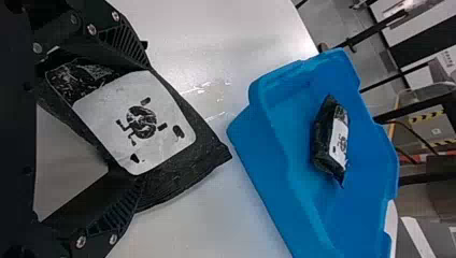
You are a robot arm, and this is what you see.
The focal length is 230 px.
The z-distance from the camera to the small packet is 35 cm.
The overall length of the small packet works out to 13 cm.
